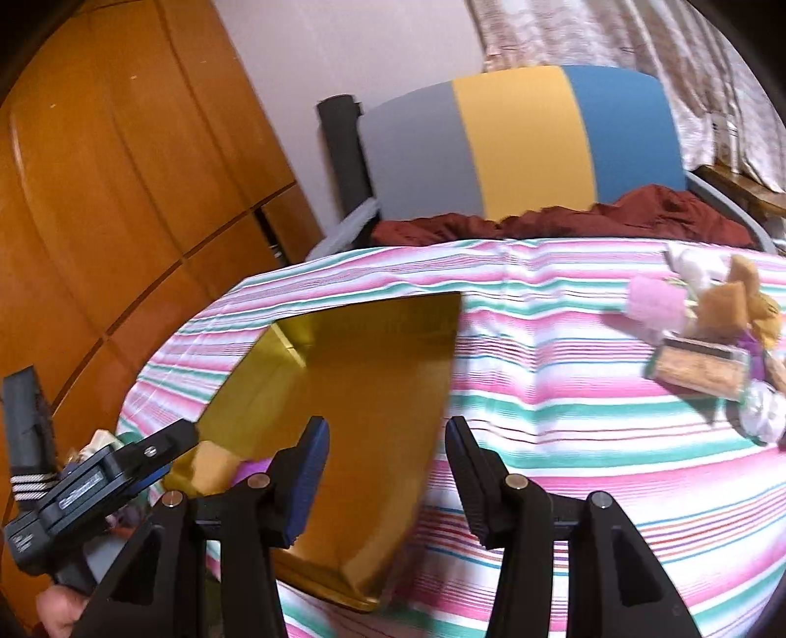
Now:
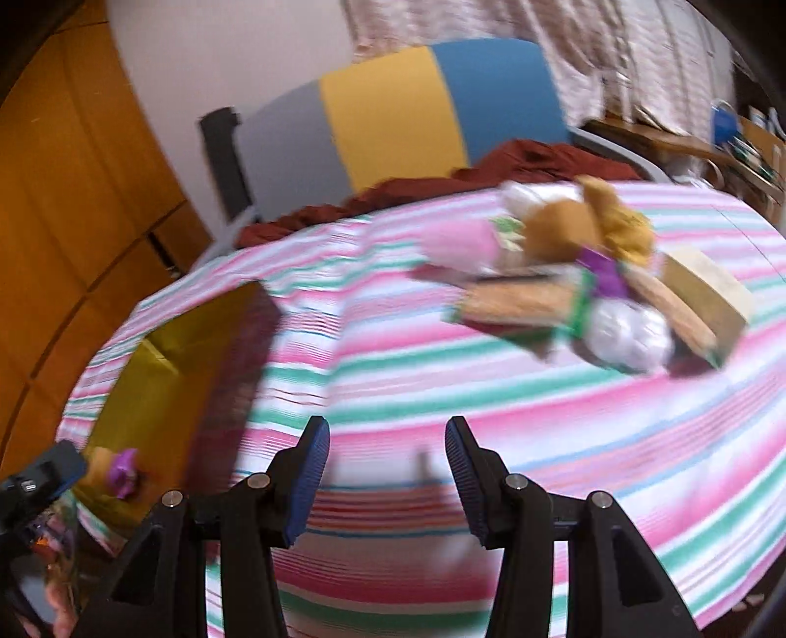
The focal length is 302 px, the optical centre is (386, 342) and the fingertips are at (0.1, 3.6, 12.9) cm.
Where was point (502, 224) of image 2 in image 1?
[675, 285]
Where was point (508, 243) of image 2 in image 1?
[686, 309]
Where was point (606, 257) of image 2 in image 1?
[755, 341]
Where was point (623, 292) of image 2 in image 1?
[763, 374]
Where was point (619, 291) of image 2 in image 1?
[761, 373]
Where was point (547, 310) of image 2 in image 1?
[727, 386]
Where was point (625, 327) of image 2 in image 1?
[765, 407]
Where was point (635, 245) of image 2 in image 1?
[771, 331]
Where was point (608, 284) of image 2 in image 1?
[756, 366]
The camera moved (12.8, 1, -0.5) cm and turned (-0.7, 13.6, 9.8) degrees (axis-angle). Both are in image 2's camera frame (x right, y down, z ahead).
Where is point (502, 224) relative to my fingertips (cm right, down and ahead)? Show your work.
Match in image 1: (675, 285)
Lens distortion: too large to triangulate
Depth by eye ≈ 28.2 cm
Right of the camera ≈ 12.2 cm
Down from the camera ≈ -12.5 cm
From the fingertips = (right, down, depth) - fingertips = (12.2, -12.5, 28.2) - (0.1, 3.6, 12.9) = (12.1, -16.1, 15.3) cm
Is that point where the fingertips would close? no
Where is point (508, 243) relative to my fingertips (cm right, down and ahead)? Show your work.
Match in image 1: (686, 309)
Lens distortion: too large to triangulate
Depth by eye ≈ 25.6 cm
Right of the camera ≈ 11.5 cm
Down from the camera ≈ -9.4 cm
From the fingertips = (right, down, depth) - fingertips = (11.5, -9.4, 25.6) - (0.1, 3.6, 12.9) = (11.4, -13.0, 12.7) cm
Is that point where the fingertips would close? no
